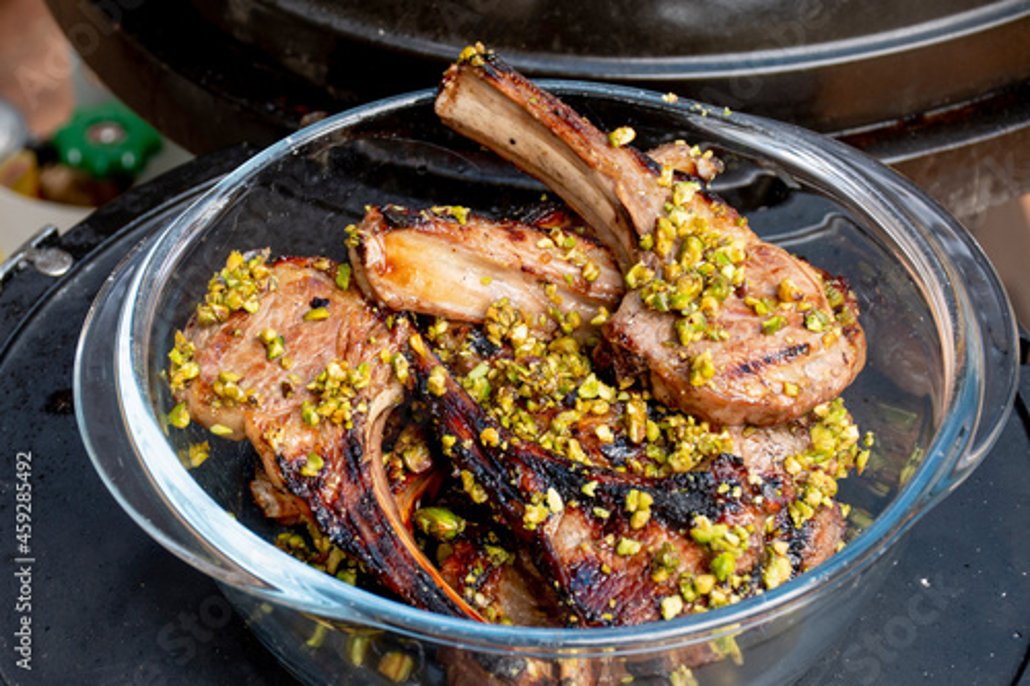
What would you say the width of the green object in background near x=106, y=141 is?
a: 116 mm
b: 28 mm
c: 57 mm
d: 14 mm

c

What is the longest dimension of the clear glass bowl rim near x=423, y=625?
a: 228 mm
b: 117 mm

a

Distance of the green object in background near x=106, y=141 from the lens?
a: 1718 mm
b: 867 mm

b

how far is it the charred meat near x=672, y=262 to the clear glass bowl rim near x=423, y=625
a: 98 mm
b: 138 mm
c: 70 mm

b

